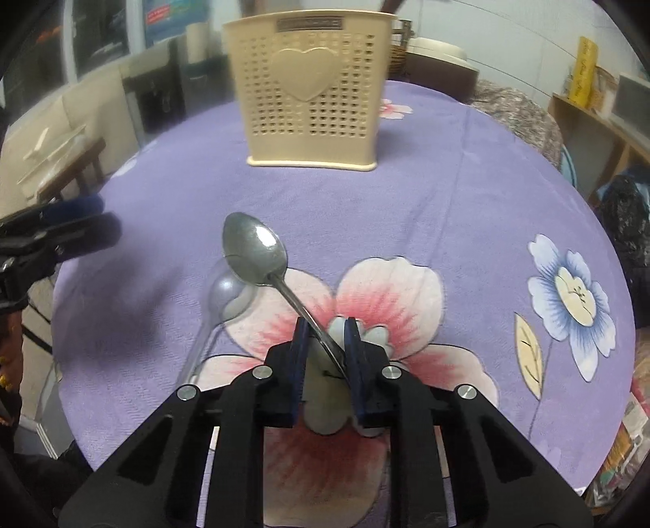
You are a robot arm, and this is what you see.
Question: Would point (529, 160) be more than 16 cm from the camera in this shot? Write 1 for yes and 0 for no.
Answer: 1

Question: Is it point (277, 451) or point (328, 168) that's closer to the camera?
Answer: point (277, 451)

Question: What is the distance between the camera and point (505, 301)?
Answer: approx. 13.8 cm

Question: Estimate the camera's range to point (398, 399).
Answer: approx. 6.6 cm

